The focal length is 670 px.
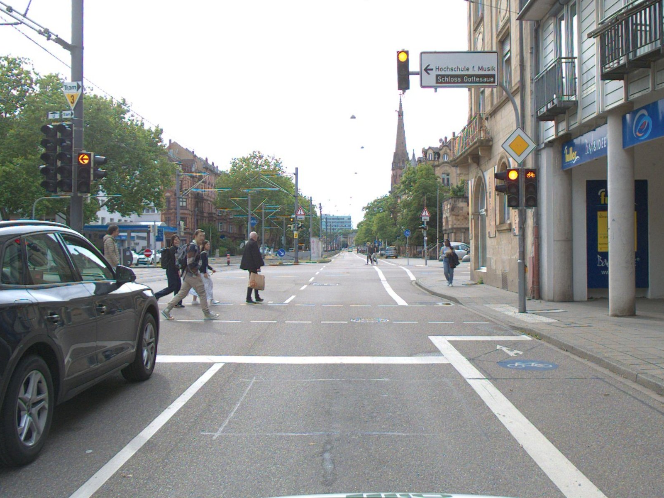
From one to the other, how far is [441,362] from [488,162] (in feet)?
51.2

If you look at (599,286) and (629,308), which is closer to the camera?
(629,308)

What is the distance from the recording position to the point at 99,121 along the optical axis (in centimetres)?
7281

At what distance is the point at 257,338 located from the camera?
35.2ft

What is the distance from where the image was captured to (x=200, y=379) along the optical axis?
7.59 m

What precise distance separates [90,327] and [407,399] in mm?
2986

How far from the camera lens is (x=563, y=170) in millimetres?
16750

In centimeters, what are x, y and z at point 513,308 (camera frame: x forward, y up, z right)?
(1547, -133, 424)

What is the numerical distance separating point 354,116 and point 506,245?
23046 mm

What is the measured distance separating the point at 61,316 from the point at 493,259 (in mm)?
18944

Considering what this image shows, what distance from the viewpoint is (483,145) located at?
73.6ft

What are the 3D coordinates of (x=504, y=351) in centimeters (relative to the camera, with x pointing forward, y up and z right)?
(932, -137, 241)

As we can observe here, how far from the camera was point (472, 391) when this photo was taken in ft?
22.5

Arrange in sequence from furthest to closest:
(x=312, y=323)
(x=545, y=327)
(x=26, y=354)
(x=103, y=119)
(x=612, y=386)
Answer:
(x=103, y=119)
(x=312, y=323)
(x=545, y=327)
(x=612, y=386)
(x=26, y=354)

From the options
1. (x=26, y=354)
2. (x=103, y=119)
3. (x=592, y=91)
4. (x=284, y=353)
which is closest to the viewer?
(x=26, y=354)

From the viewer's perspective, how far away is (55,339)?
16.4 feet

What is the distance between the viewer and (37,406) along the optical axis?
4777 mm

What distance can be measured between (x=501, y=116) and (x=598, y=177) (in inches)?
184

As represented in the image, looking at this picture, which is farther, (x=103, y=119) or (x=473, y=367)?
(x=103, y=119)

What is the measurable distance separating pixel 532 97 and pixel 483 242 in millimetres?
8978

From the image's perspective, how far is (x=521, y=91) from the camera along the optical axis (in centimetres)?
1811

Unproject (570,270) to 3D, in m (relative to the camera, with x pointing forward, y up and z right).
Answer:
(16.74, -0.53, 6.04)

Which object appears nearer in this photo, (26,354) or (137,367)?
(26,354)
